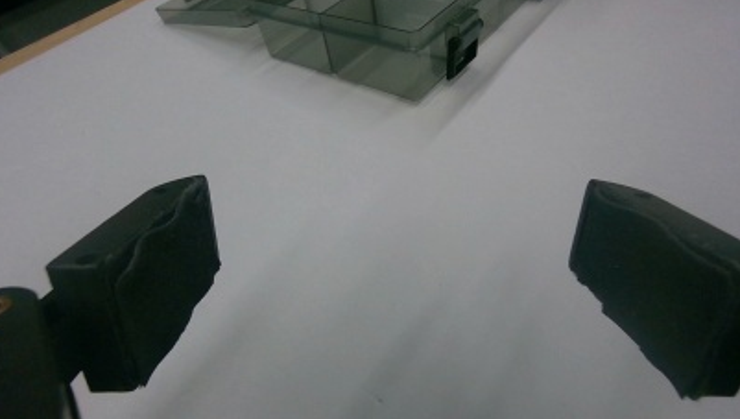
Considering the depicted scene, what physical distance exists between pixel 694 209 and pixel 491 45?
0.154 m

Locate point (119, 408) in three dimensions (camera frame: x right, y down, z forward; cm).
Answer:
(-8.8, 7.0, 13.7)

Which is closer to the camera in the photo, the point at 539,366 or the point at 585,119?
the point at 539,366

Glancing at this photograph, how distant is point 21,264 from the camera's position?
187 millimetres

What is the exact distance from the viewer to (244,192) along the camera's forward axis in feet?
0.655

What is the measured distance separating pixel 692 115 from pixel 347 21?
17.9 cm

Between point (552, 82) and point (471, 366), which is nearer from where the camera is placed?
point (471, 366)

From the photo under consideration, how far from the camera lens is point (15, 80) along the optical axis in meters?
0.317

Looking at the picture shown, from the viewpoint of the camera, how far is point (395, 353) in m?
0.138

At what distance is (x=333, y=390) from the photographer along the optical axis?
0.436 ft

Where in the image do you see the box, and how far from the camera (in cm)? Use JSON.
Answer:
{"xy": [381, 37], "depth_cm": 20.6}

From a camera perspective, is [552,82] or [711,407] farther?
[552,82]

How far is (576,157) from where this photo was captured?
0.187 meters

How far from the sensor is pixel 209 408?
0.134 metres

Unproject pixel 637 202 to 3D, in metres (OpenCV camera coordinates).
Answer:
(0.053, -0.001, 0.080)

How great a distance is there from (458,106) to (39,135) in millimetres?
270

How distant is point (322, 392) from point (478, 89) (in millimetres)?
180

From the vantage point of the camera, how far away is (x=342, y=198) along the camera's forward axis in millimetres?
189
